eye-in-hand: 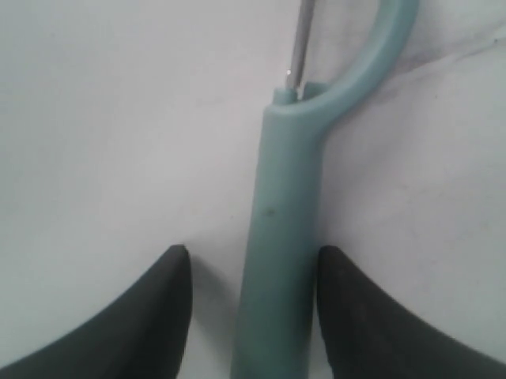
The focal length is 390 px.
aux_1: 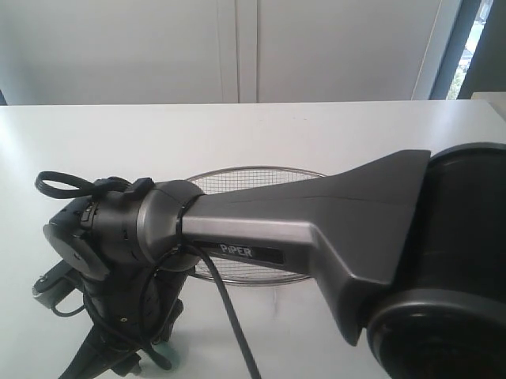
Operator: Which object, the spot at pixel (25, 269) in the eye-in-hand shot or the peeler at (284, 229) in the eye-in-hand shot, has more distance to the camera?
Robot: Probably the spot at pixel (25, 269) in the eye-in-hand shot.
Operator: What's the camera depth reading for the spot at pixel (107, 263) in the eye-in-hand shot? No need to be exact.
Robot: About 12 centimeters.
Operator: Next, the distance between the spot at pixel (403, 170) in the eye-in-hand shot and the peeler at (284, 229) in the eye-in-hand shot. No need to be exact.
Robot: Close to 4 centimeters.
